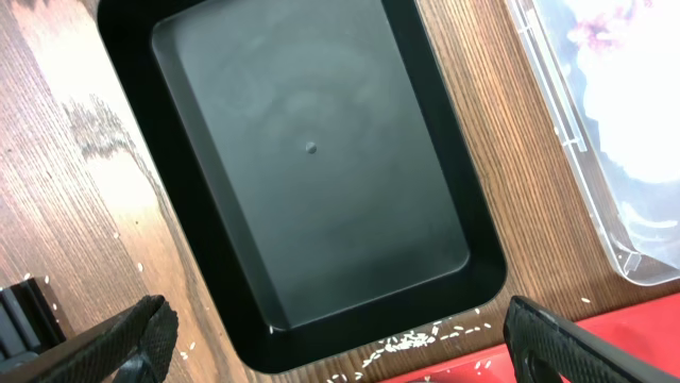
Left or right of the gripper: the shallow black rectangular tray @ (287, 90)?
left
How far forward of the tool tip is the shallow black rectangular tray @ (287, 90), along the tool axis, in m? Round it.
0.19
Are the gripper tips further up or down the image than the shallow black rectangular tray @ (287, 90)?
down
